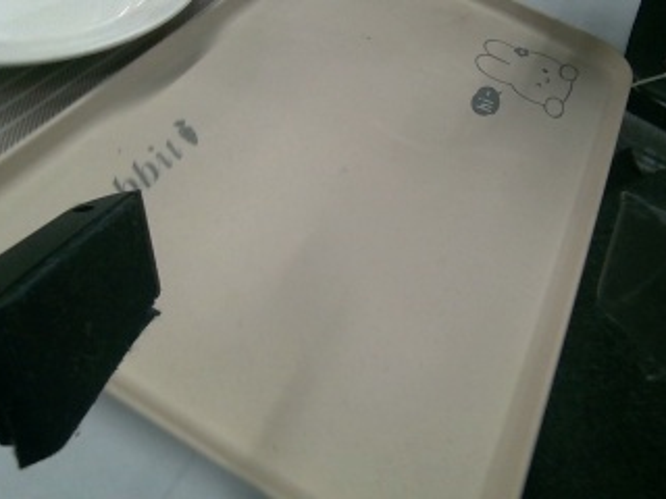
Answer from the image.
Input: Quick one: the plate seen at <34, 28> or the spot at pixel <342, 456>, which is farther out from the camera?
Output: the plate seen at <34, 28>
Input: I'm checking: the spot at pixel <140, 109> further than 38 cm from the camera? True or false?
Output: false
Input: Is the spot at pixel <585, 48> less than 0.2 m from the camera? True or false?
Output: false
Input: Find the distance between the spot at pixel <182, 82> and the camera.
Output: 26.9 cm
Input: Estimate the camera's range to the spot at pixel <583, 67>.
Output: 33.7 cm
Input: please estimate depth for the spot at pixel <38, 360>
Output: 6.2 cm
